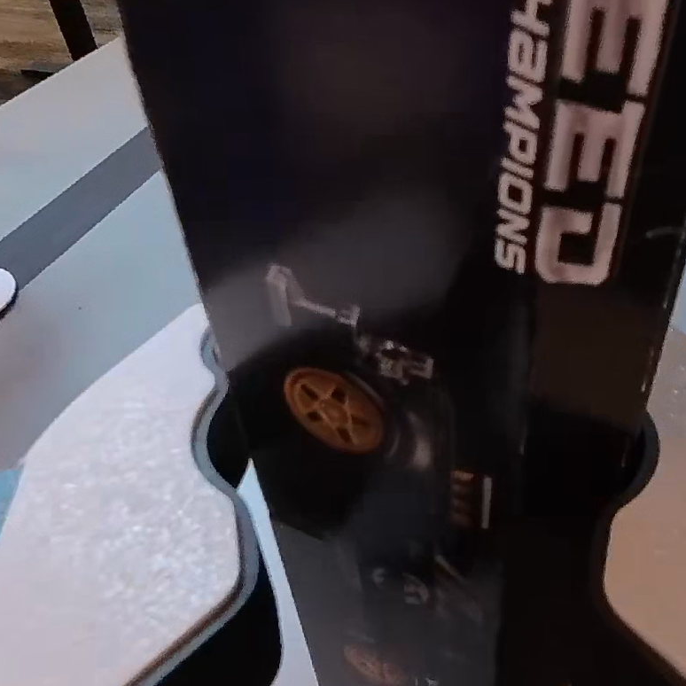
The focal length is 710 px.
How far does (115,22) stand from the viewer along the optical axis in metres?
3.114

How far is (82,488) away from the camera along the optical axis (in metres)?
0.088

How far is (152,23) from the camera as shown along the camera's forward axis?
0.069 meters

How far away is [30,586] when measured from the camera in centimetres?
7.6

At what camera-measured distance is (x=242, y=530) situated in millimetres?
81

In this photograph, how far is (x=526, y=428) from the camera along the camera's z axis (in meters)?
0.080

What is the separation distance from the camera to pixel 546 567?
0.323 ft

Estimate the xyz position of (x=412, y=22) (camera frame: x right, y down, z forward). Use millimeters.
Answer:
(6, -26, 58)

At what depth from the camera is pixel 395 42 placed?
0.197ft

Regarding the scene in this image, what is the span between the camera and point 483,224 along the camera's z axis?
67mm
